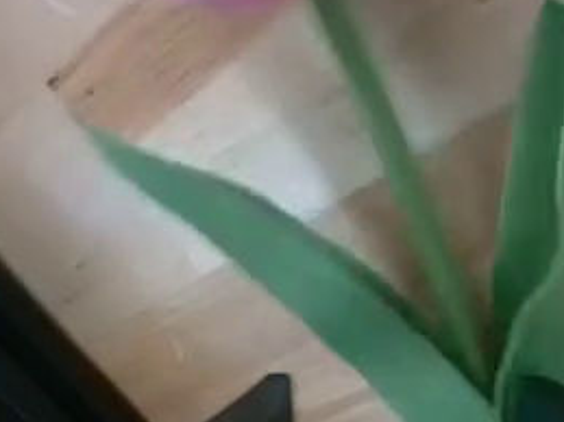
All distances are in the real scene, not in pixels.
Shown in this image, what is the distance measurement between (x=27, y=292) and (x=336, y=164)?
8.5 centimetres

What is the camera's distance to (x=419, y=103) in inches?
3.92

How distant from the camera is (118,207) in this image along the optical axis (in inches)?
5.34

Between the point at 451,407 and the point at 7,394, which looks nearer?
the point at 451,407

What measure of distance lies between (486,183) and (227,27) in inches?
1.75

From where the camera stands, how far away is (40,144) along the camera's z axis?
13.7 centimetres

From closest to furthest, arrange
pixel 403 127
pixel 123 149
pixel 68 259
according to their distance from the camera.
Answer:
1. pixel 403 127
2. pixel 123 149
3. pixel 68 259

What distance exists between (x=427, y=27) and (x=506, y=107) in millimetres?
15

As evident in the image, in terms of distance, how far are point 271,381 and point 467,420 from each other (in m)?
0.034

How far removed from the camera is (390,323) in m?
0.106

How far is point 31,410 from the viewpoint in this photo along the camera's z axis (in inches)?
6.10

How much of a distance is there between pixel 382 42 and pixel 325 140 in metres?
0.017

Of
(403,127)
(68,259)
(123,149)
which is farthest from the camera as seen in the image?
(68,259)

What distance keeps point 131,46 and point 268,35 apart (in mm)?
25

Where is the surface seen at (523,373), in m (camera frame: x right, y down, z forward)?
(0.037, 0.025, 0.104)

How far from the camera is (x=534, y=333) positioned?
4.05 inches

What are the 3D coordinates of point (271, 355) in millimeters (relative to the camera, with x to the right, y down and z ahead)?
(-2, 29, 138)

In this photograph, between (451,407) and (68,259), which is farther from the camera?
(68,259)

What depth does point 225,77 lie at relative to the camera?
112mm

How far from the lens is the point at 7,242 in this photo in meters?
0.154

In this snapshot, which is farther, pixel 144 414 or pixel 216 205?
pixel 144 414

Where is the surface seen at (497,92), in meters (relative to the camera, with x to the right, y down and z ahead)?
(0.029, -0.016, 0.095)

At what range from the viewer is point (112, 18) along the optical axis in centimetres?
11.6
